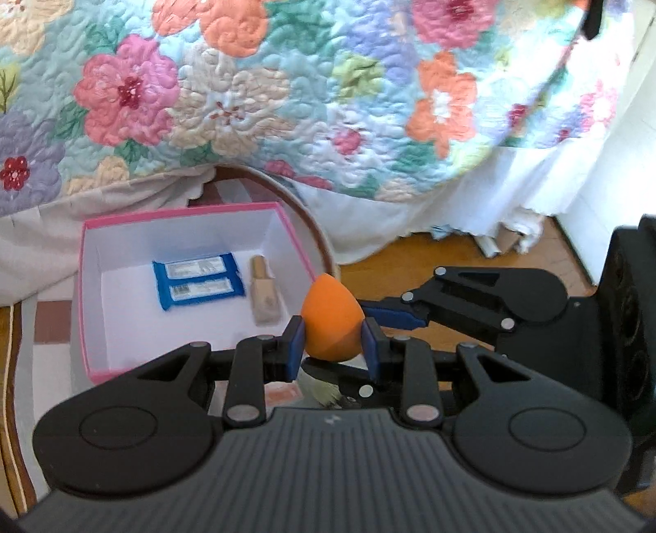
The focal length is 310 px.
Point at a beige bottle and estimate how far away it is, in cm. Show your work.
Location: (262, 291)
Endpoints: (249, 291), (276, 288)
Apparent span = sqrt((276 - 249)**2 + (291 - 288)**2) = 27 px
True span ~ 3.9 cm
Distance = focal length * true span / apparent span = 310 * 3.9 / 27 = 44.8 cm
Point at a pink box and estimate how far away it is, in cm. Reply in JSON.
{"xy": [92, 288], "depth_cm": 29.5}
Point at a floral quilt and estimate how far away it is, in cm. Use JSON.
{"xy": [286, 81], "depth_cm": 29.0}
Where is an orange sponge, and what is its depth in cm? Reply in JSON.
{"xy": [331, 323], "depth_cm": 14.6}
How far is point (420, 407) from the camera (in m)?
0.062
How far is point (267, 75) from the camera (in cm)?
27.7
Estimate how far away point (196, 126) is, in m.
0.319
